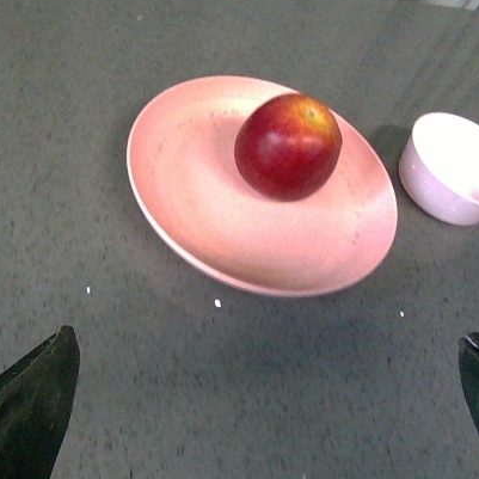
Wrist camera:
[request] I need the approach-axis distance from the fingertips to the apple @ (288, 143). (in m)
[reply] Around 0.262m
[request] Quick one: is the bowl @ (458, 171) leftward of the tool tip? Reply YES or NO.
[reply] NO
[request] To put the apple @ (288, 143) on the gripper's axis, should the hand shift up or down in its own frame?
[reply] Down
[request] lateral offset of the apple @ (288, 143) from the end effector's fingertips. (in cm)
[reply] Right by 4.0cm
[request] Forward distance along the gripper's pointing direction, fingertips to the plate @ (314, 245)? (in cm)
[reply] Around 24.2cm
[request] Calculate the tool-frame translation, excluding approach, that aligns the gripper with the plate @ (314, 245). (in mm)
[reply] Right by 62mm, then down by 113mm
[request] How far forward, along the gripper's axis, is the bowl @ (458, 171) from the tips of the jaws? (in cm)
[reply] Around 36.8cm
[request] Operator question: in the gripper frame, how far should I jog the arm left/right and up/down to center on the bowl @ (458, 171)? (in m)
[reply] Right by 0.226m, then down by 0.101m
